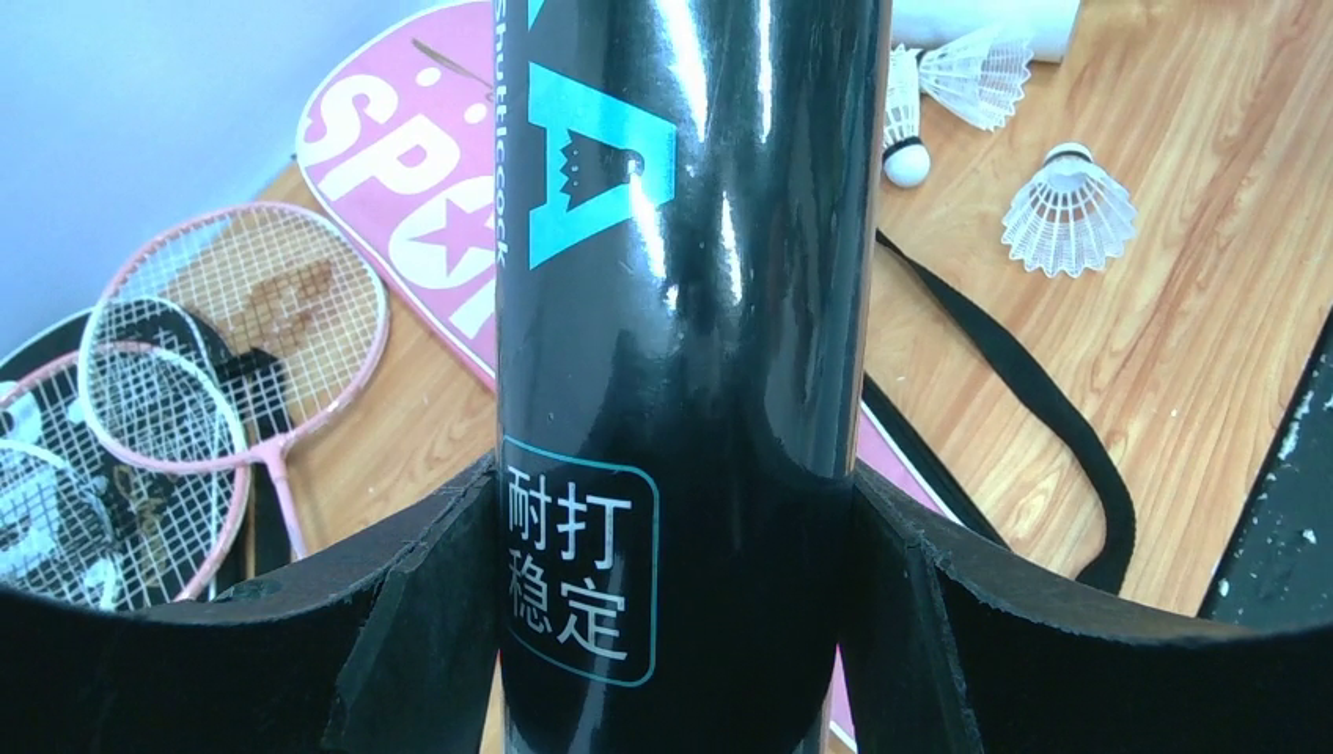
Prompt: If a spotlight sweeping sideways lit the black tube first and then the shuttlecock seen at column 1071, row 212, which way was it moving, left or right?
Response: Right.

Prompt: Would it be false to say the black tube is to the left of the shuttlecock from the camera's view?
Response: No.

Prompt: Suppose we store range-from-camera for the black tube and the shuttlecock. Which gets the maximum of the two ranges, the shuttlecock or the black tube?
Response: The shuttlecock.

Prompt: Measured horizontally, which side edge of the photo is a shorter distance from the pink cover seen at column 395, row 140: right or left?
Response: Left.

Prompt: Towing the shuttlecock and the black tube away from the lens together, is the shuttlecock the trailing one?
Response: No.

